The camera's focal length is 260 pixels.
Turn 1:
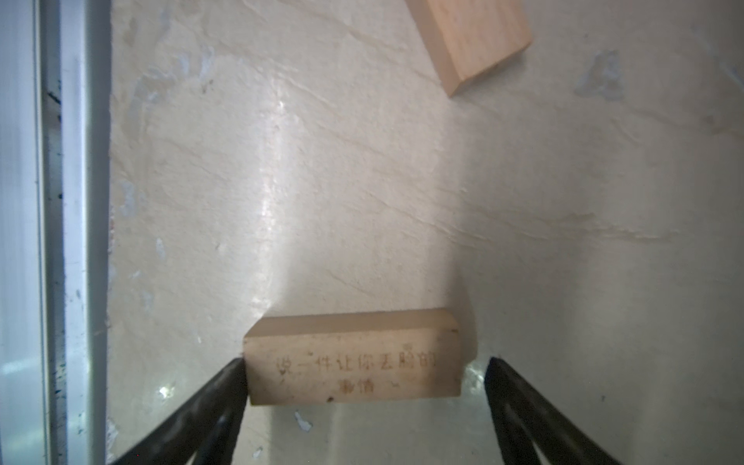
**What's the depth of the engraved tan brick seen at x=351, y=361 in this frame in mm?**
Depth: 91 mm.

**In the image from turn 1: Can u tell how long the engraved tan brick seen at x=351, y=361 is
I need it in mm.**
75 mm, roughly.

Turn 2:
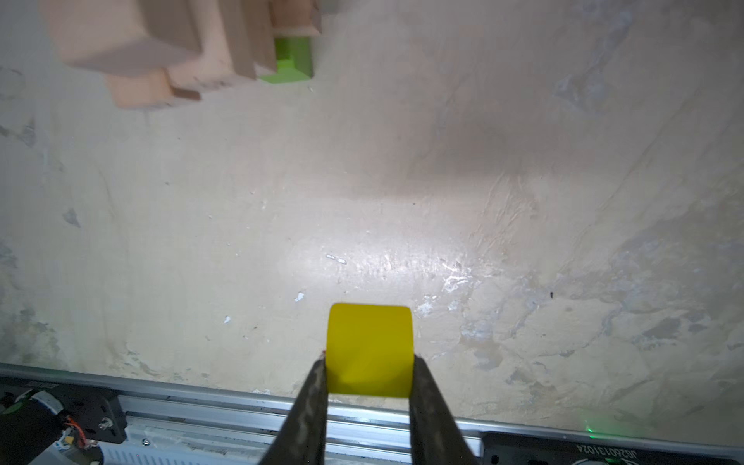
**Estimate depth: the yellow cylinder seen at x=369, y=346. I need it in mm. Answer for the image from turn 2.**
I'd say 88 mm.

